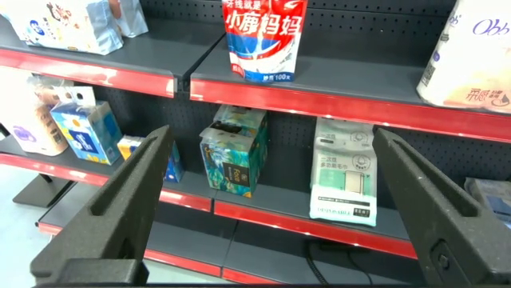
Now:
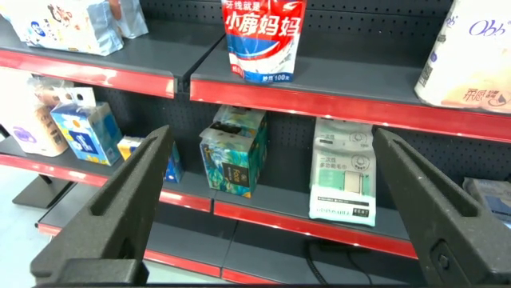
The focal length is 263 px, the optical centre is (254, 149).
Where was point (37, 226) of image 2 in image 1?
[37, 225]
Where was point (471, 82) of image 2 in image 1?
[474, 81]
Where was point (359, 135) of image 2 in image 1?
[360, 135]
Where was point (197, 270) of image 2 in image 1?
[198, 269]
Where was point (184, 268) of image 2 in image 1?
[184, 267]
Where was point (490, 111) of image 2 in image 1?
[493, 111]
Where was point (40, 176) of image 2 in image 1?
[40, 175]
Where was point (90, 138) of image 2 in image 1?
[90, 137]
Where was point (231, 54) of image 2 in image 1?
[231, 54]
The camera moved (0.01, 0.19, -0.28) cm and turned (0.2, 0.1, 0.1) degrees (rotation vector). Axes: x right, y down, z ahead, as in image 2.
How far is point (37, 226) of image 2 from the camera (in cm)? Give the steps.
In image 1: (37, 225)
Lens distortion: small
With the camera's turn undone = (37, 225) rotated by (-0.2, -0.1, -0.1) degrees = (36, 226)
Disparity in x = 36 - 37 = -1 px, too small to triangulate
Estimated depth ≈ 98.6 cm
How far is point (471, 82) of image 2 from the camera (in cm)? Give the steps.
In image 1: (474, 81)
Lens distortion: small
With the camera's turn undone = (474, 81) rotated by (-0.2, -0.1, -0.1) degrees = (473, 82)
Disparity in x = 473 - 471 = 2 px, too small to triangulate
Estimated depth ≈ 38.4 cm
